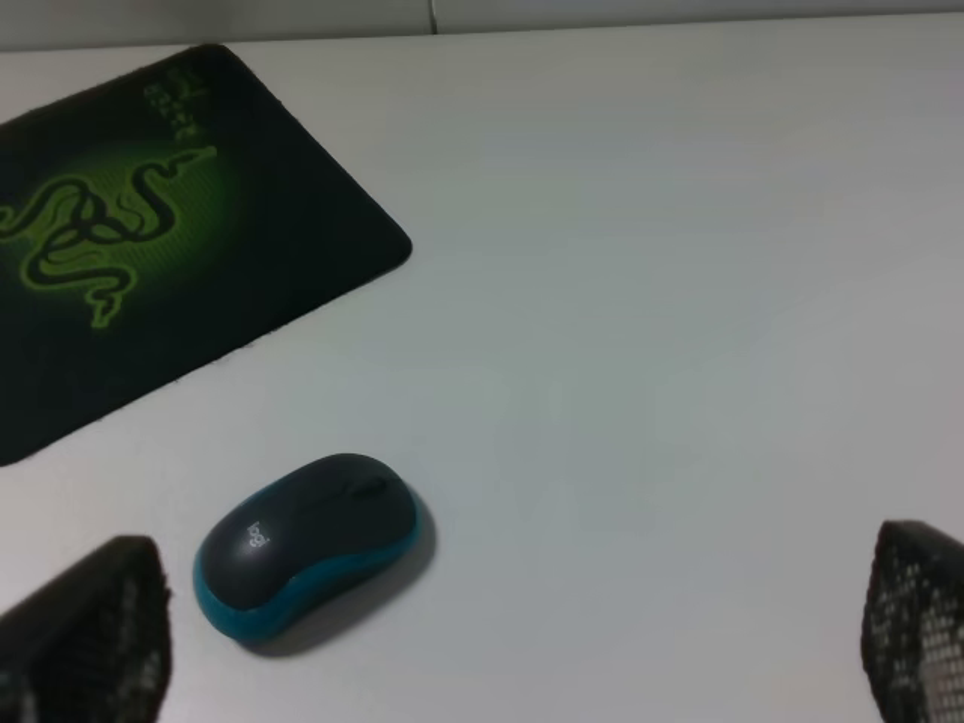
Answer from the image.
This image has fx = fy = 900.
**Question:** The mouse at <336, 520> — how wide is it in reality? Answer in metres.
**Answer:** Approximately 0.054 metres.

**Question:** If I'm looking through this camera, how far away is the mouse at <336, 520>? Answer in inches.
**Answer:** 14.9 inches from the camera.

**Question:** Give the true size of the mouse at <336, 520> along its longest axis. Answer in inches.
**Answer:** Around 3.8 inches long.

